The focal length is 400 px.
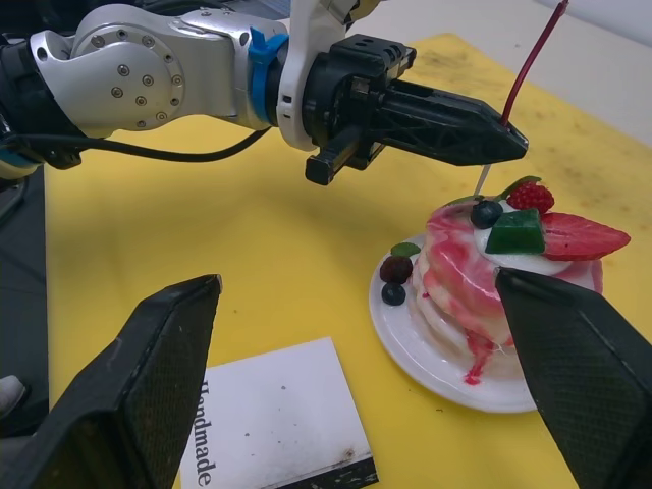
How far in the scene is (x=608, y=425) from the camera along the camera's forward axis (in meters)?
0.064

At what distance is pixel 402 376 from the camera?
211 millimetres

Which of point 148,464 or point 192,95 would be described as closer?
point 148,464

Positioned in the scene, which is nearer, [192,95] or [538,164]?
[192,95]

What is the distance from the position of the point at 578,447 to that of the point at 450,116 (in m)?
0.155

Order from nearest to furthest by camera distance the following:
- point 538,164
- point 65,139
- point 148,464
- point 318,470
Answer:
1. point 148,464
2. point 318,470
3. point 65,139
4. point 538,164

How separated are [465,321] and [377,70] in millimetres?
124

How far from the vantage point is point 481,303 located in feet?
0.554

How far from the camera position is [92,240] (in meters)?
0.277

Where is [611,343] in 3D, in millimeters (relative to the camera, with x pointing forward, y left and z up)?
(64, -47, -17)

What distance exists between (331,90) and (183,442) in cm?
16.6

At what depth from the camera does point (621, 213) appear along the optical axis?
300 millimetres

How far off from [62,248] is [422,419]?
25.7 cm

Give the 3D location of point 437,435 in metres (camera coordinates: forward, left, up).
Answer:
(0.190, -0.055, -0.093)

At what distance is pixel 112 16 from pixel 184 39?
3.5cm

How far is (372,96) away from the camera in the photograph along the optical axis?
194 mm

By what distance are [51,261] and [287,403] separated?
0.193m

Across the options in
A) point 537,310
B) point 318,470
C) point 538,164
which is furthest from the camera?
point 538,164

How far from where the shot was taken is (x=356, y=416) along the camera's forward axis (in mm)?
192

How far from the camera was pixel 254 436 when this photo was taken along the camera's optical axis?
18.4 cm

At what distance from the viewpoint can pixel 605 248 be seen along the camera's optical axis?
161 millimetres

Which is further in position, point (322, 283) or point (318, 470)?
point (322, 283)

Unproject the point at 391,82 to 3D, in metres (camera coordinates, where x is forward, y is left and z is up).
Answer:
(0.203, -0.034, 0.082)
